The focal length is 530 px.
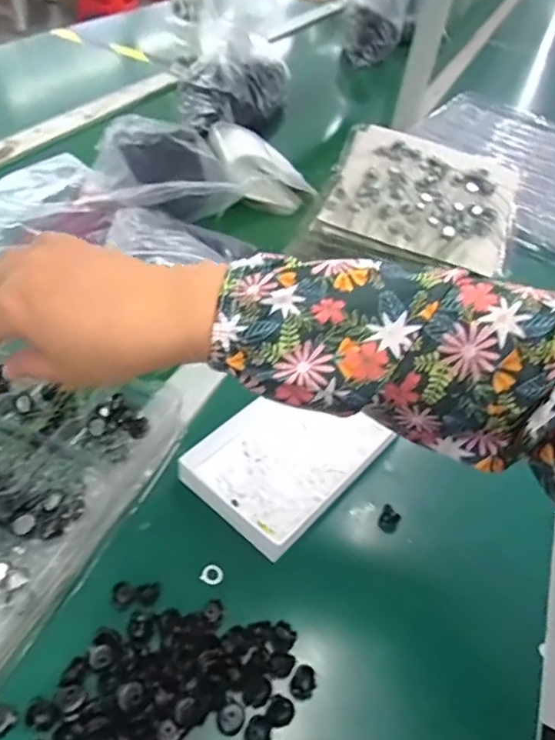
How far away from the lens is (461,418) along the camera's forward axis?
263mm

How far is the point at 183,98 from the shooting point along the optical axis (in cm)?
88.8

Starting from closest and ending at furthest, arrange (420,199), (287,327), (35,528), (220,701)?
(287,327) < (220,701) < (35,528) < (420,199)

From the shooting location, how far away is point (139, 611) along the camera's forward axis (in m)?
0.33

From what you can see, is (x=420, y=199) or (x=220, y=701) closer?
(x=220, y=701)

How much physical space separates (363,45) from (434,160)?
819mm

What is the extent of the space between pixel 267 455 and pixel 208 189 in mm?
335

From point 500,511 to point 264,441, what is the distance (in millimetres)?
192

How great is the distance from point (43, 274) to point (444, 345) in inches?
7.56

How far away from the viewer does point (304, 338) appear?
0.24 meters

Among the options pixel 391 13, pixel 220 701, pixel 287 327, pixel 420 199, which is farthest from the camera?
pixel 391 13

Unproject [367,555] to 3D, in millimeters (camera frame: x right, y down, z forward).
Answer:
(80, 164, 460)

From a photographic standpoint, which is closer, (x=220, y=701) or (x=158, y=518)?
(x=220, y=701)

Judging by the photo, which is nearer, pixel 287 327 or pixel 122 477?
pixel 287 327

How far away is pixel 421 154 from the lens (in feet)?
2.05

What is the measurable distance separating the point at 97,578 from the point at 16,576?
0.05 m

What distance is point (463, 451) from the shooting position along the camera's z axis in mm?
290

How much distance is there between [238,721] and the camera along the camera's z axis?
0.29 m

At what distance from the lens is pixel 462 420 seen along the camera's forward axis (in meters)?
0.26

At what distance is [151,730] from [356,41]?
1401 millimetres

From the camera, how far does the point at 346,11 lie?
1.28 m

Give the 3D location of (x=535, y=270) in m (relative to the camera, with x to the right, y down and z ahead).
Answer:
(0.346, -0.133, 0.709)

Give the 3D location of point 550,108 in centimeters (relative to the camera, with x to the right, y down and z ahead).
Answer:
(104.4, -99.8, 204.1)
